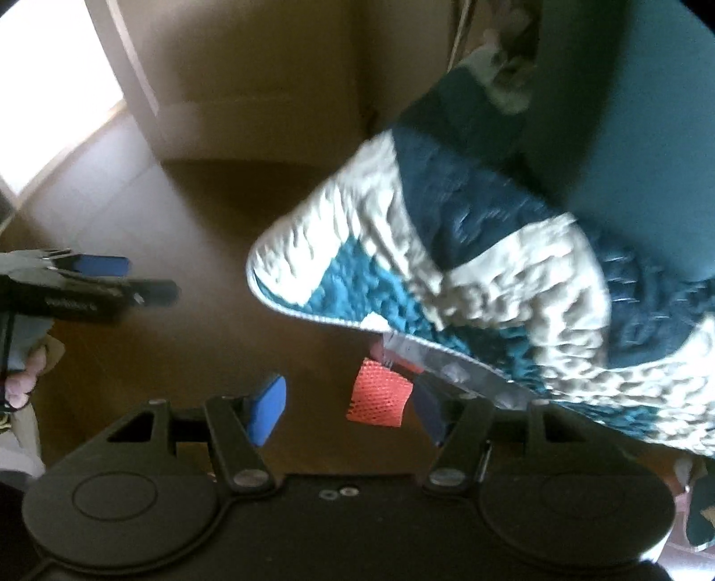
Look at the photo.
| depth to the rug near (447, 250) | 215mm |
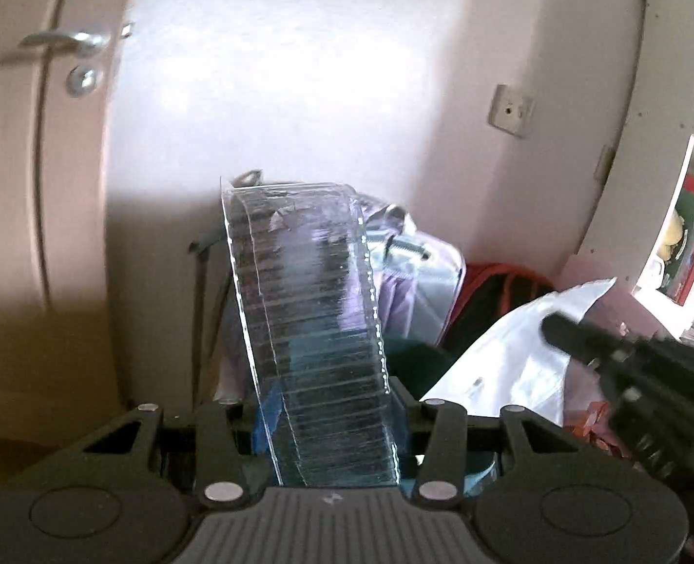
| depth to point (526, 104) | 569mm |
